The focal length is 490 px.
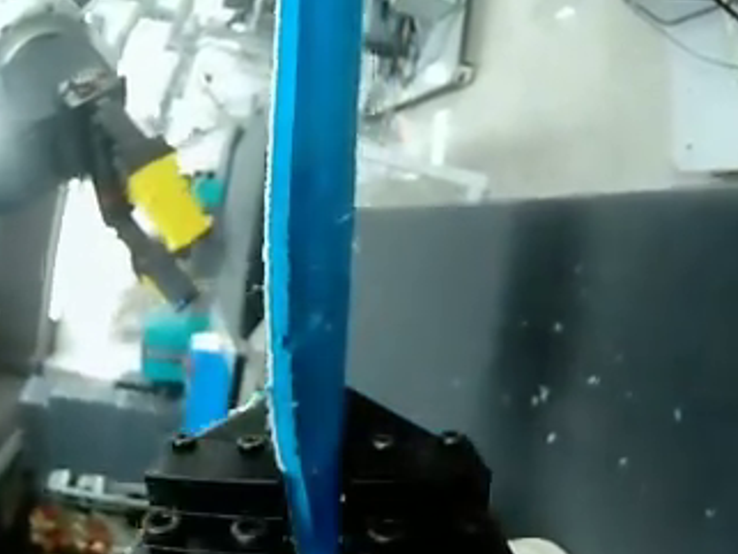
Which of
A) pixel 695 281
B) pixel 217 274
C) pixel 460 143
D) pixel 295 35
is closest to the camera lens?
pixel 295 35

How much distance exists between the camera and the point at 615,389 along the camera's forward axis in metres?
0.203

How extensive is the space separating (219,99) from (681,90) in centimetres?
520.8

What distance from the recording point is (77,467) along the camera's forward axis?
5.137 ft

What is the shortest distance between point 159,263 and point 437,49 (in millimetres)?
1826

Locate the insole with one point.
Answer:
(313, 116)

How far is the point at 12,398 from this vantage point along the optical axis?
4.223 metres

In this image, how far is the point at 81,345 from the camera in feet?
17.451

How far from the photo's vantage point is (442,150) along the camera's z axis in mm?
1876

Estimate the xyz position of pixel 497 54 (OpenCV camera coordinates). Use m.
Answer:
(0.477, -0.781, 1.564)

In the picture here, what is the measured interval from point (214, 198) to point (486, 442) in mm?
2470

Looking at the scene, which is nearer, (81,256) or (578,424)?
(578,424)

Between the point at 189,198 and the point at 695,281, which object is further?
the point at 189,198

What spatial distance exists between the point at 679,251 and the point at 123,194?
0.312 metres

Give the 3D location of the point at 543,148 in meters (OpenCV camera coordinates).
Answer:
(0.516, -0.363, 1.321)

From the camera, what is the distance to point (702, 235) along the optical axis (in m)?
0.169

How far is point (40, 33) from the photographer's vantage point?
23.2 centimetres

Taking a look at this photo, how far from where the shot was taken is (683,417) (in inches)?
6.48
